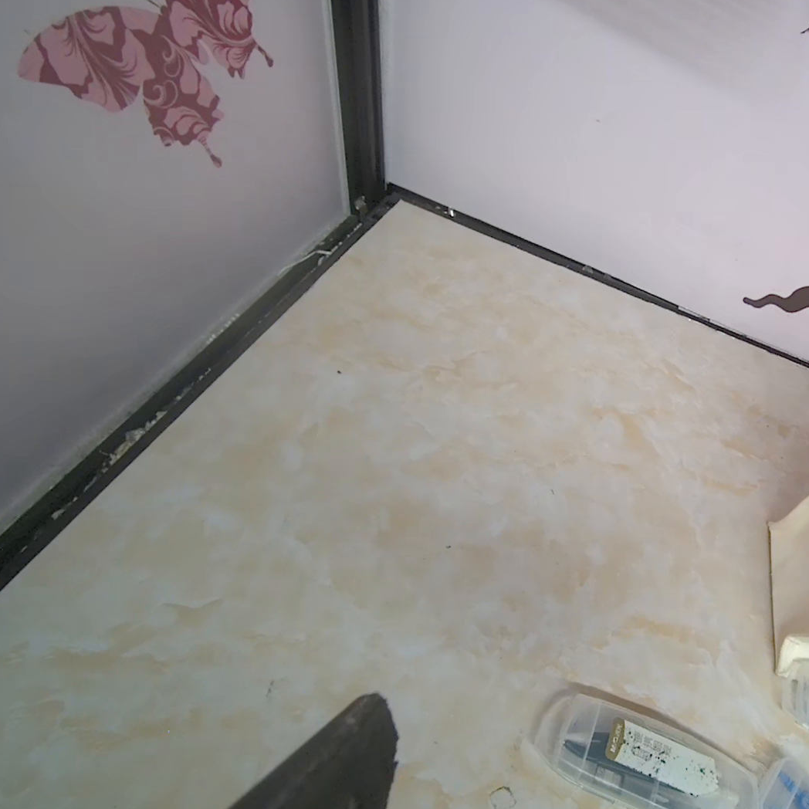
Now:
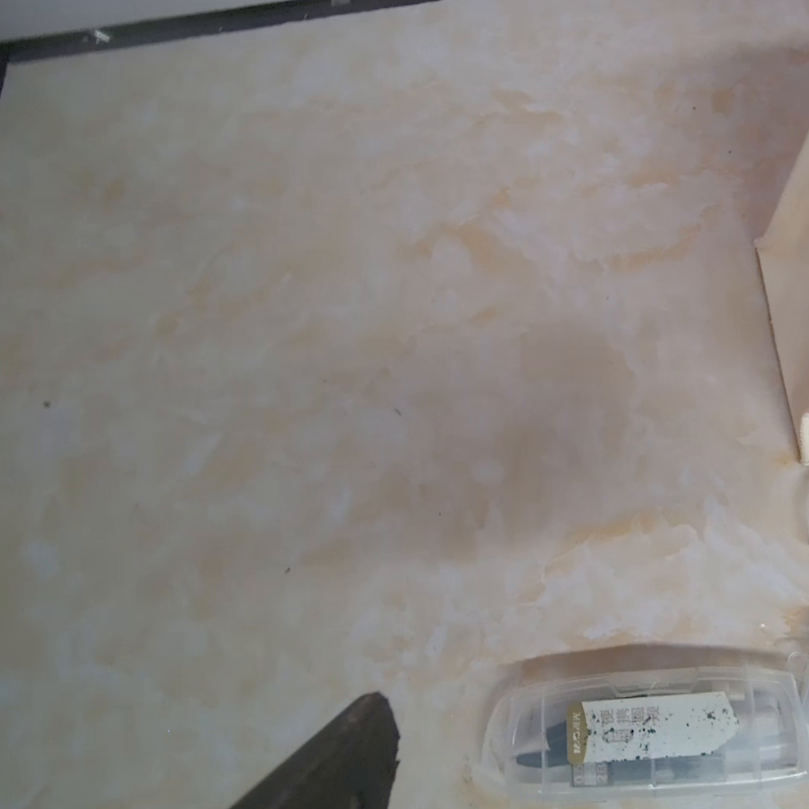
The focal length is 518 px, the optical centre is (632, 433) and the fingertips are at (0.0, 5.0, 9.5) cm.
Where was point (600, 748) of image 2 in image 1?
[628, 755]
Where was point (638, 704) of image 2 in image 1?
[659, 739]
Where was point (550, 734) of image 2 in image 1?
[595, 733]
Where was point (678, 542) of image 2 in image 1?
[699, 658]
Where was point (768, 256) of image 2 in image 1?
[778, 533]
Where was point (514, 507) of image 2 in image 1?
[604, 584]
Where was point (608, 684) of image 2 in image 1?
[641, 719]
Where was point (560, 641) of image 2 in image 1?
[608, 684]
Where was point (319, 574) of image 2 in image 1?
[467, 560]
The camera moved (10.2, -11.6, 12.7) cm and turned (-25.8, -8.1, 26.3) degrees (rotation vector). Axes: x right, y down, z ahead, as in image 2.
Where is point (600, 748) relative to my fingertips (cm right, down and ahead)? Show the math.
In image 1: (628, 755)
Lens distortion: small
Without the rotation = (628, 755) rotated by (25.8, 8.1, -26.3) degrees = (773, 456)
Shift in y = 456 - 748 = -292 px
Pixels from centre = 456 - 433 = 23 px
Depth = (focal length * move down - pixels from centre * move ahead) / shift = (518 * (-11.6) - 23 * 12.7) / (-292) = (-6008.8 - 292.1) / (-292) = -6300.9 / (-292) = 21.6 cm
Right of the camera ≈ -1.4 cm
Down from the camera ≈ 12.3 cm
Offset = (right, down, depth) - fingertips = (-1.4, 12.3, 21.6) - (0.0, 5.0, 9.5) = (-1.4, 7.3, 12.1) cm
Between the fingers? no
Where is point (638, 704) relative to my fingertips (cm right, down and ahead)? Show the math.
In image 1: (659, 739)
Lens distortion: small
Without the rotation = (659, 739) rotated by (25.8, 8.1, -26.3) degrees = (795, 434)
Shift in y = 434 - 704 = -270 px
Pixels from centre = 434 - 433 = 1 px
Depth = (focal length * move down - pixels from centre * move ahead) / shift = (518 * (-11.6) - 1 * 12.7) / (-270) = (-6008.8 - 12.7) / (-270) = -6021.5 / (-270) = 22.3 cm
Right of the camera ≈ 0.3 cm
Down from the camera ≈ 10.9 cm
Offset = (right, down, depth) - fingertips = (0.3, 10.9, 22.3) - (0.0, 5.0, 9.5) = (0.3, 5.9, 12.8) cm
Between the fingers? no
